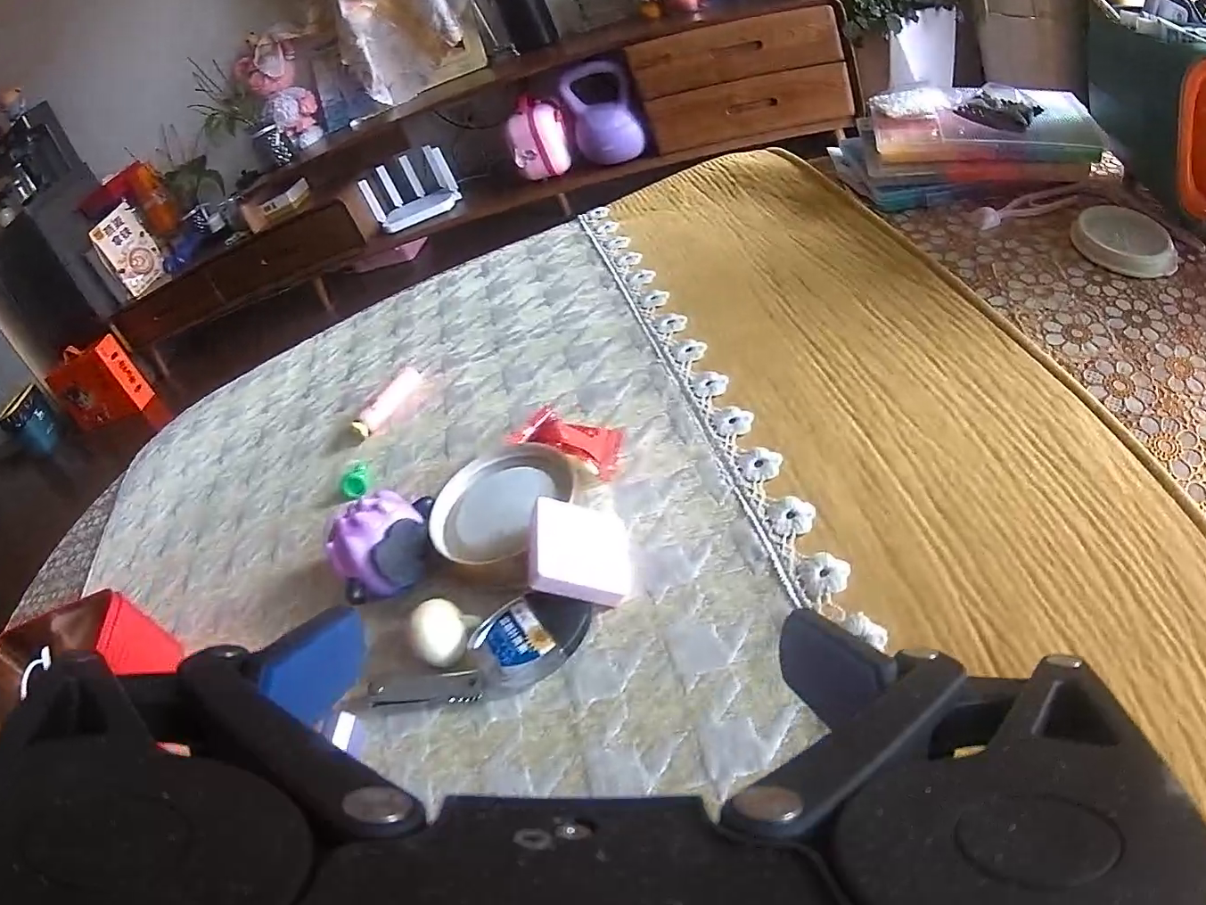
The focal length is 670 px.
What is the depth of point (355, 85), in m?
1.635
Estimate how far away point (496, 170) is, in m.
1.766
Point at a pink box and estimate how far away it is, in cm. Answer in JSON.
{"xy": [581, 551], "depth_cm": 27.6}
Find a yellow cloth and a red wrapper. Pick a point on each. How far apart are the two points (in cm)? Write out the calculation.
Yellow cloth: pixel (902, 431), depth ≈ 28.9 cm
Red wrapper: pixel (568, 440), depth ≈ 33.4 cm
Difference across the image ≈ 15.9 cm
Depth difference = 33.4 - 28.9 = 4.5 cm
Total distance = √(difference across the image² + depth difference²) = √(15.9² + 4.5²) = 16.5 cm
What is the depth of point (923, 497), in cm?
26.0
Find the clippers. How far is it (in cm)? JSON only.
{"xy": [425, 691], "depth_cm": 27.3}
